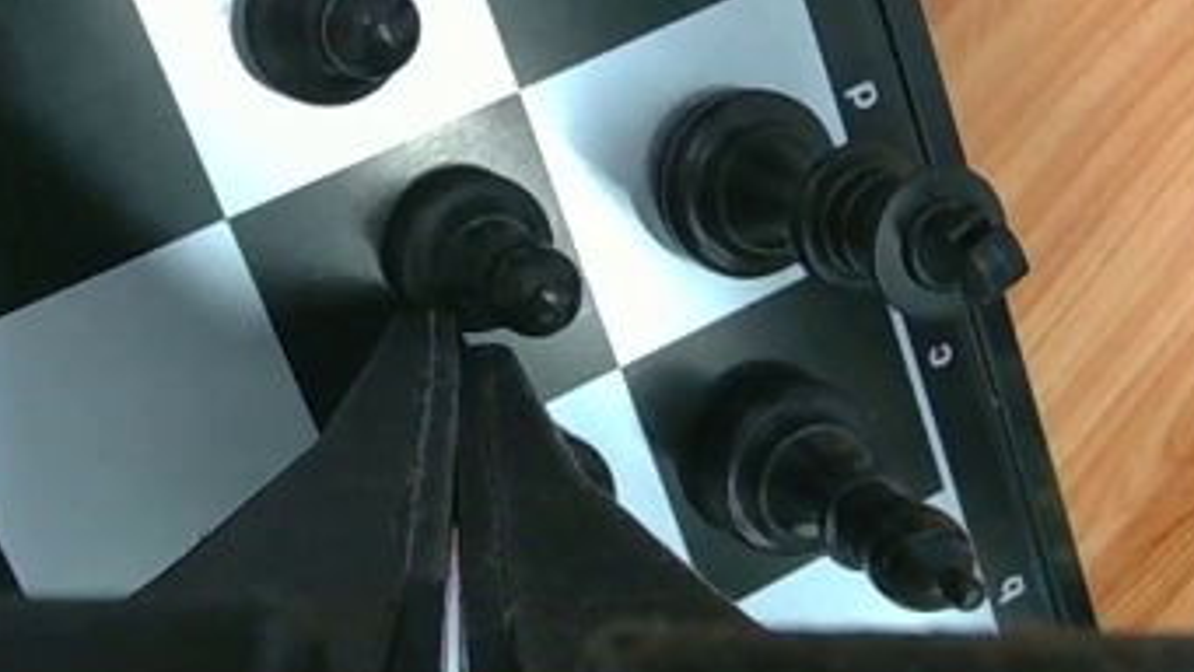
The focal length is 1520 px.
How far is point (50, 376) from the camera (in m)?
0.141
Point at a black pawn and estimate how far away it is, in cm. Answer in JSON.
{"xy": [481, 267], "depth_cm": 13.8}
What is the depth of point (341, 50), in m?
0.134
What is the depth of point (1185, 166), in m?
0.198
